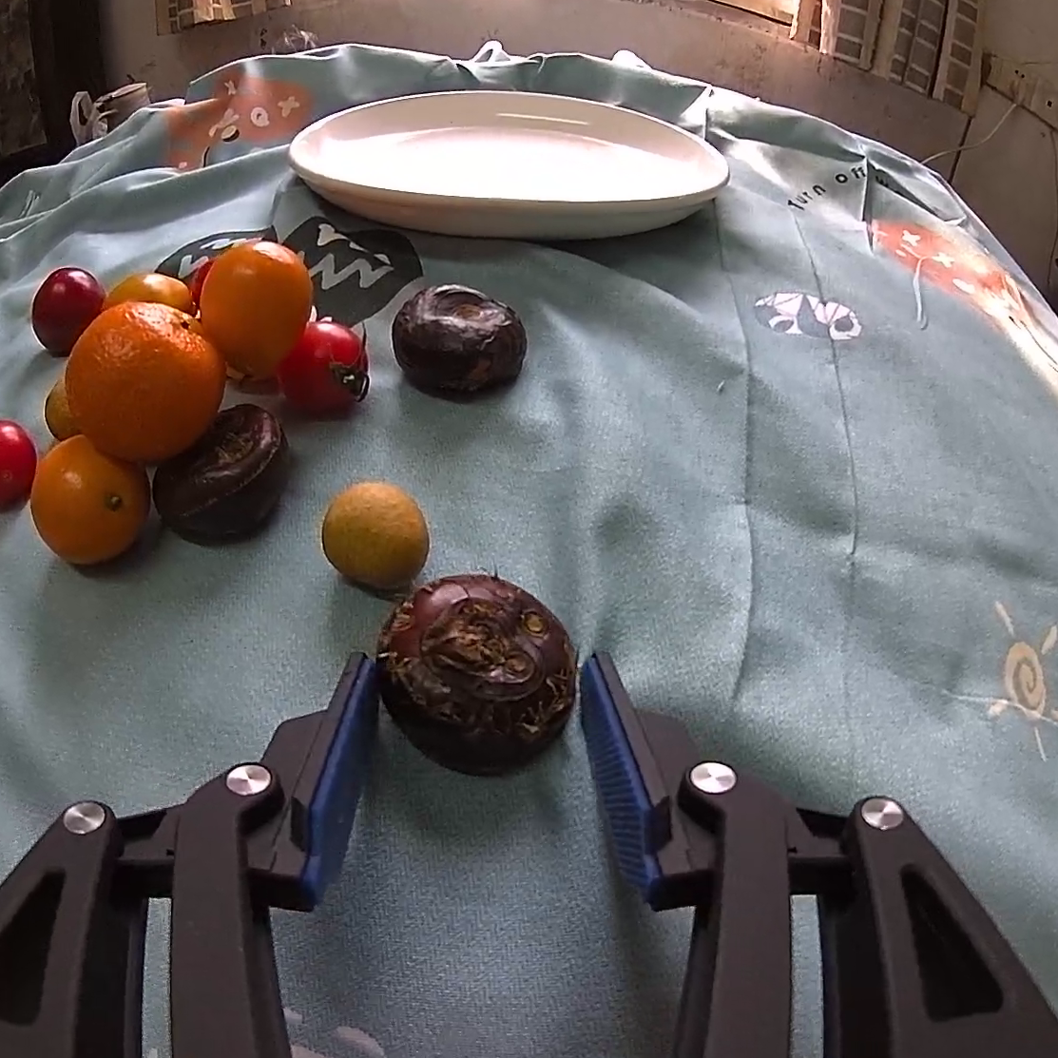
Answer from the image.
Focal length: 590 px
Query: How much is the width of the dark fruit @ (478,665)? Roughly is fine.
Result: 4 centimetres.
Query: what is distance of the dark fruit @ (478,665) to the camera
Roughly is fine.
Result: 11 centimetres.
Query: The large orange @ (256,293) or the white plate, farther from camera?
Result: The white plate.
